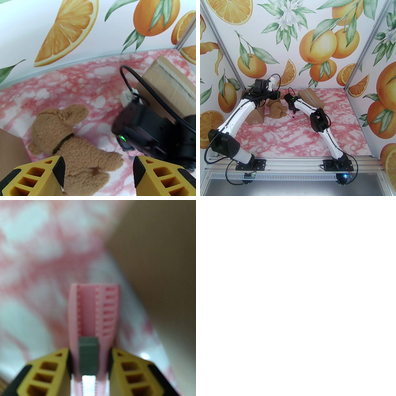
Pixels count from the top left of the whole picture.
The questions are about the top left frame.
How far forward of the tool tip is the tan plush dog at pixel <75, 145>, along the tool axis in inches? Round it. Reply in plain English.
The axial distance from the jaws to the tan plush dog at pixel <75, 145> is 5 in.
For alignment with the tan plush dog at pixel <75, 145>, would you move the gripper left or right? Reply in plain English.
The tan plush dog at pixel <75, 145> is positioned to the gripper's left.
